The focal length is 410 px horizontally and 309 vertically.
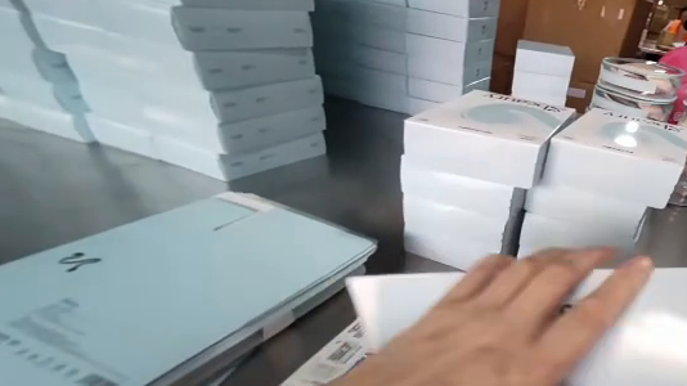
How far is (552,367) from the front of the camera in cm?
15.1

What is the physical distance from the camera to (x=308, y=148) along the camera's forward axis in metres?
0.925

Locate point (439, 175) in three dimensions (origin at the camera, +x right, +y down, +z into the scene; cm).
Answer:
(8.8, -2.4, 46.4)

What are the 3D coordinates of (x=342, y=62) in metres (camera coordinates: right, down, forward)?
(-0.011, -0.447, 1.222)

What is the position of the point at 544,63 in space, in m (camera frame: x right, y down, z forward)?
(0.405, -0.406, 0.882)

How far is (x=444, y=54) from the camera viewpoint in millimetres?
979

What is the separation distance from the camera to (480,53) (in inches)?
38.79

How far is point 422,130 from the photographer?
0.428 metres

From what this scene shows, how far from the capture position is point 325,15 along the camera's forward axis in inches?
44.70

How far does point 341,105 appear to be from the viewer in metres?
1.324

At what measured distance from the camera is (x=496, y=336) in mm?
167

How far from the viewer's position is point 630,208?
0.359 metres
